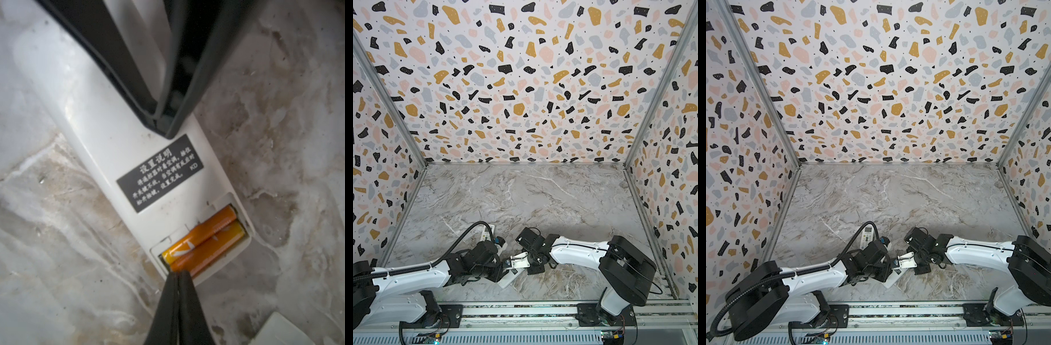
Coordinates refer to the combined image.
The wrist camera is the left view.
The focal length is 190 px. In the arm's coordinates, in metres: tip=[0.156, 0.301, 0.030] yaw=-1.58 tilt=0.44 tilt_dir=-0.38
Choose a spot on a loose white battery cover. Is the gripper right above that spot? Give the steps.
Loose white battery cover: at (277, 331)
Spot straight below the gripper: (171, 262)
Error right in the picture ≈ 0.071 m
Error up in the picture ≈ -0.050 m
Picture right, in the arm's axes = (cos(yaw), sin(yaw)) = (cos(-1.58), sin(-1.58)) = (-0.009, -1.000)
Picture up, in the arm's axes = (-sin(yaw), cos(yaw)) = (1.000, -0.009)
Move = error right × picture right + error up × picture up = 0.071 × (-0.009, -1.000) + (-0.050) × (1.000, -0.009) = (-0.051, -0.071) m
Goal = tip + move = (0.156, 0.301) + (-0.051, -0.071) = (0.105, 0.230) m
Length of the move = √((-0.051)² + (-0.071)²) = 0.087 m
Lined up (within 0.02 m)? 0.087 ≥ 0.02, so no
